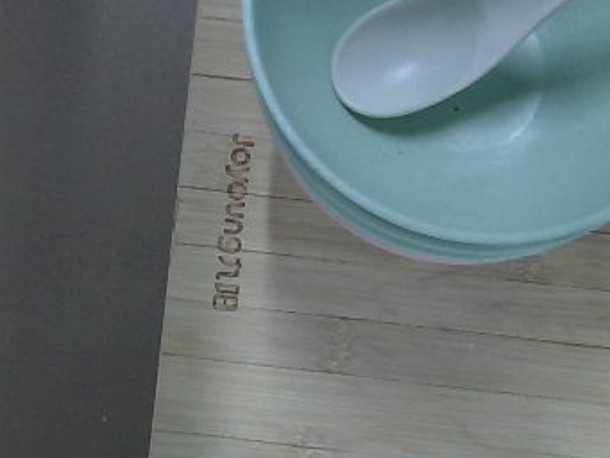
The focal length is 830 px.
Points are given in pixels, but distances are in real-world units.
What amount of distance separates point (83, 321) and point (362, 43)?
0.166 metres

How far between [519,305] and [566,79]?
3.65 inches

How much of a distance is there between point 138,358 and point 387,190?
0.145 metres

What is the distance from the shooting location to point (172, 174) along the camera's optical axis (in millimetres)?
346

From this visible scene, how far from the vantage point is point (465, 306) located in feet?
1.056

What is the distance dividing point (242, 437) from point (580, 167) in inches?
6.49

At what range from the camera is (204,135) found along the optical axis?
13.03 inches

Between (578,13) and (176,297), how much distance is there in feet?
0.586

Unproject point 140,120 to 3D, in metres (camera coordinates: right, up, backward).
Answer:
(-0.068, 0.045, -0.348)

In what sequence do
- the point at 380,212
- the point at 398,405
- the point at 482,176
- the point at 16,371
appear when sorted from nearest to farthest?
the point at 380,212
the point at 482,176
the point at 398,405
the point at 16,371

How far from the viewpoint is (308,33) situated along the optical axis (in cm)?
25.7

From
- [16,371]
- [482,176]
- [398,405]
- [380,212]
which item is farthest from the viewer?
[16,371]

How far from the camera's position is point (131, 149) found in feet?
1.139

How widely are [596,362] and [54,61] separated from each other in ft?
0.824

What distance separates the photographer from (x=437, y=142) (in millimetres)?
269

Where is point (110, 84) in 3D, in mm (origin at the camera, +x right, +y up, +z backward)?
(-81, 59, -349)

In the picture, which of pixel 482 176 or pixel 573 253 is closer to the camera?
pixel 482 176

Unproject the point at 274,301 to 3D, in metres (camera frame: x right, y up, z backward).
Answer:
(-0.012, -0.029, -0.325)

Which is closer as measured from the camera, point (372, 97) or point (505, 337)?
point (372, 97)

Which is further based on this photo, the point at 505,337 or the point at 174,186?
the point at 174,186

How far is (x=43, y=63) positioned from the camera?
35.1 centimetres

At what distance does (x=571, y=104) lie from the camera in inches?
10.49

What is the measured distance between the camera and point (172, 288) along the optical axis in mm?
328
